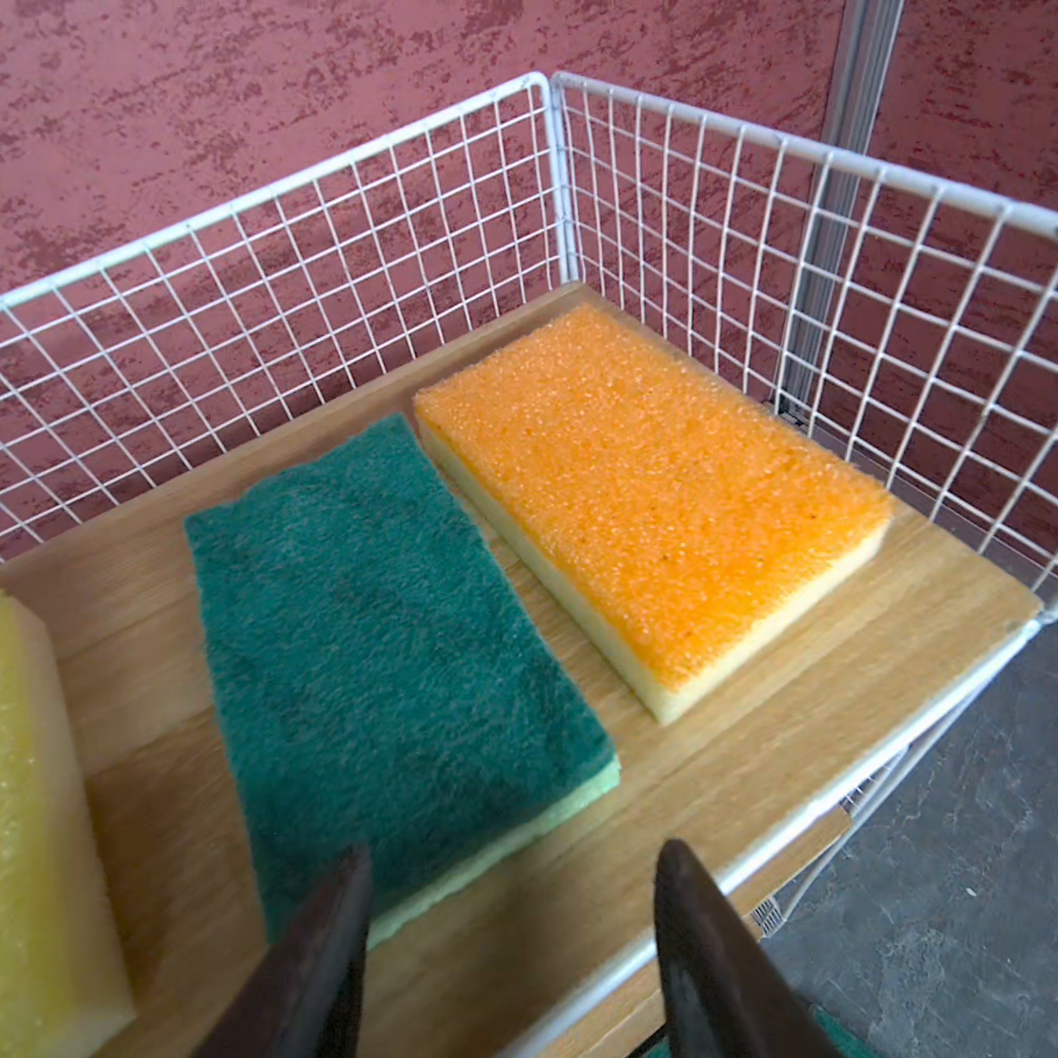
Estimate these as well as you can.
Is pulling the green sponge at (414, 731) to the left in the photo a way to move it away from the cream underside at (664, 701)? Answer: Yes.
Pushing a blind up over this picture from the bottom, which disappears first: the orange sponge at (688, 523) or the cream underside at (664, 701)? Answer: The cream underside.
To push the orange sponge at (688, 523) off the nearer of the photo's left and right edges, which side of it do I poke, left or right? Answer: Left.
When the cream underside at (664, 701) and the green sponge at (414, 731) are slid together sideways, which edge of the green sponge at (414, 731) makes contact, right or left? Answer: Right.
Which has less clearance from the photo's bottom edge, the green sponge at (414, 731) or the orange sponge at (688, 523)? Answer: The green sponge.
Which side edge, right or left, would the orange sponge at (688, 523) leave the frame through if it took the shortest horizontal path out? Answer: Right.
